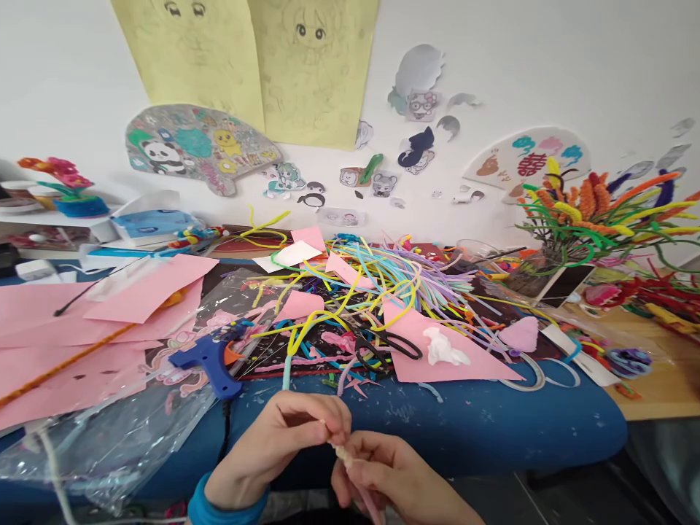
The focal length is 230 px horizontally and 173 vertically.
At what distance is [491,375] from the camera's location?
0.329 m

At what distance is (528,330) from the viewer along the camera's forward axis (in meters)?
0.372

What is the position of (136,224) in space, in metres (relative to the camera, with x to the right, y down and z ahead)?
(-0.464, -0.109, 0.519)

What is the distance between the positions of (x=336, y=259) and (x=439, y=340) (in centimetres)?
28.0

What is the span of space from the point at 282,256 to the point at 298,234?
0.328ft

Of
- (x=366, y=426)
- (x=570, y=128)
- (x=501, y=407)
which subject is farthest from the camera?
(x=570, y=128)

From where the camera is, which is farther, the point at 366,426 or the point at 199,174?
the point at 199,174

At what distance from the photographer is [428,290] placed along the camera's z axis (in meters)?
0.465

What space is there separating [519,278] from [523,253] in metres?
0.218

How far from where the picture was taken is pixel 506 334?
0.391 meters

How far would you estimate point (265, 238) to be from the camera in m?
0.642

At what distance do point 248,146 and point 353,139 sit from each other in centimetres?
23.0

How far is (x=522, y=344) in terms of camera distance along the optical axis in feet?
1.202

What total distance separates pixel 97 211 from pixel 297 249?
449mm

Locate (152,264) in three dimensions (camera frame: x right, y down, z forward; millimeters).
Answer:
(-388, 6, 466)

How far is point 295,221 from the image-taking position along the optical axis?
68.6 centimetres

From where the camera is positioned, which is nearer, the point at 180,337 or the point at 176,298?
the point at 180,337

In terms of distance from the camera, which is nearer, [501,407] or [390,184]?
[501,407]

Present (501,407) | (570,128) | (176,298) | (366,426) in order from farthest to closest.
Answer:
1. (570,128)
2. (176,298)
3. (501,407)
4. (366,426)

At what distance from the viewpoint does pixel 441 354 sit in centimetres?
32.2

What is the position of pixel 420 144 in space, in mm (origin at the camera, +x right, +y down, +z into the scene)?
(164, -361, 540)

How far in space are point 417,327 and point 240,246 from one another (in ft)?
1.637

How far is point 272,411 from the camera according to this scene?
20.9 cm
